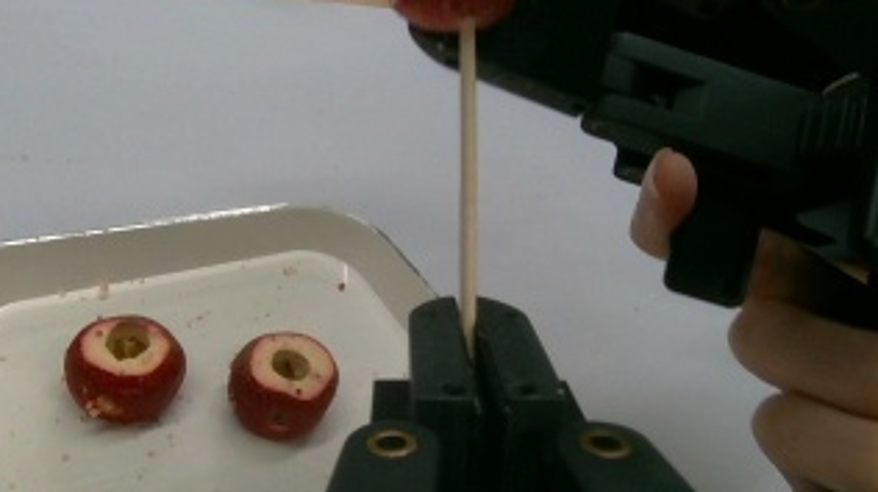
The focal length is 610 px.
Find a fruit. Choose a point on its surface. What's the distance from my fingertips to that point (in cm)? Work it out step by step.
Where the fingertips would meet: pixel (452, 354), depth: about 11.4 cm
Fruit: pixel (123, 354), depth: about 16.4 cm
Ahead = object depth - fingertip depth = 16.4 - 11.4 = 5.0 cm
Right of the fingertips: about -8.5 cm
Down from the fingertips: about 0.3 cm
Total distance = sqrt(ahead^2 + right^2 + down^2) = sqrt(5.0^2 + (-8.5)^2 + 0.3^2) = 9.9 cm
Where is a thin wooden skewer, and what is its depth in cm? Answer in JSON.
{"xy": [468, 48], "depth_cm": 10.4}
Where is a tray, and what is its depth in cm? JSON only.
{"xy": [62, 487], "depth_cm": 14.4}
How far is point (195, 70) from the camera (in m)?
0.31
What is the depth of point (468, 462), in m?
0.08
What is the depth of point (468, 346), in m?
0.09
